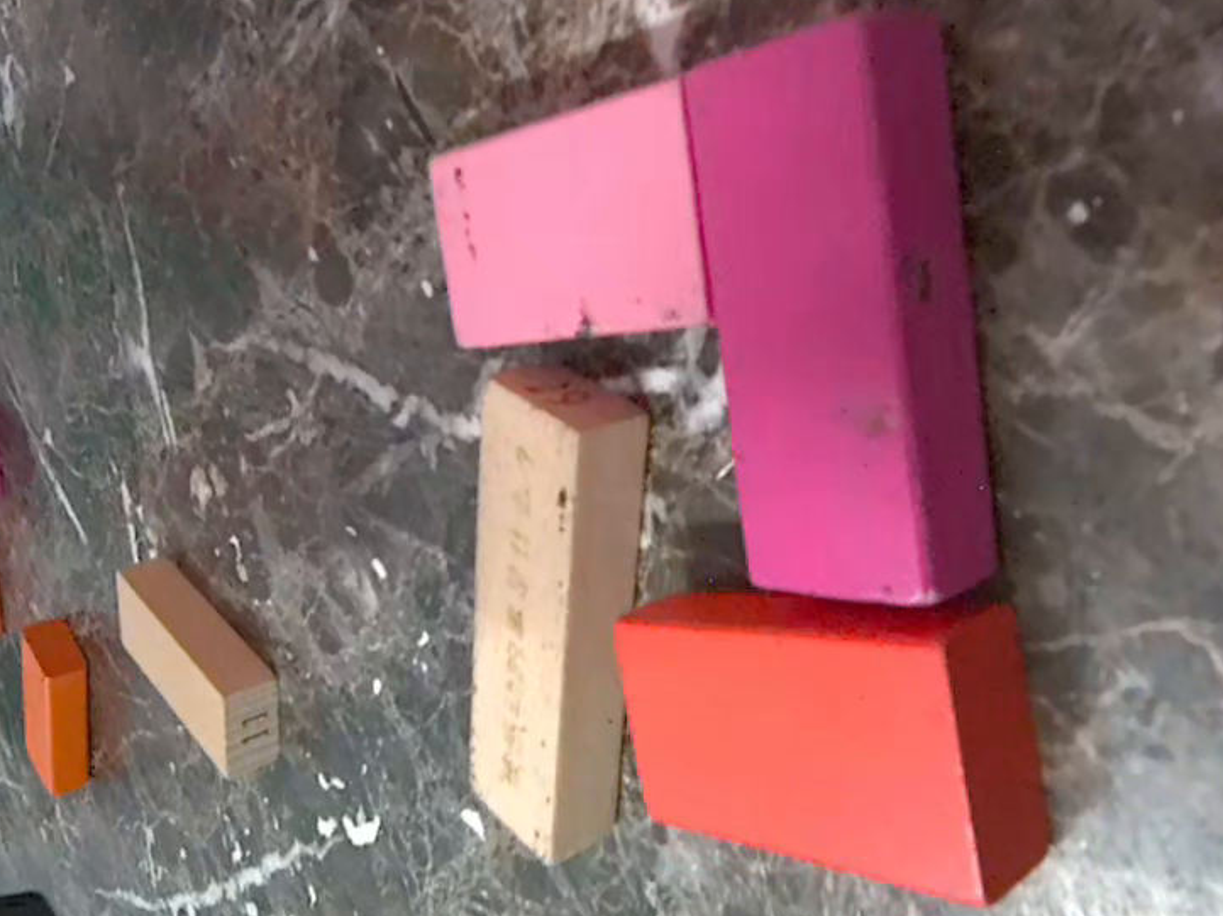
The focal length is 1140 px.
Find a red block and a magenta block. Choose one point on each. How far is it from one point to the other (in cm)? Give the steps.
Red block: at (825, 725), depth ≈ 14.0 cm
Magenta block: at (813, 117), depth ≈ 12.5 cm
Difference across the image ≈ 6.6 cm
Depth difference = 14.0 − 12.5 = 1.5 cm
Straight-line distance = √(difference across the image² + depth difference²) = √(6.6² + 1.5²) = 6.8 cm
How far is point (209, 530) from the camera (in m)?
0.320
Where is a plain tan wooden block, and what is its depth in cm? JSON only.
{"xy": [566, 435], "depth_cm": 16.8}
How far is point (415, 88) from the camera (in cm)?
20.7
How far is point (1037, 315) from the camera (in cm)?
12.7
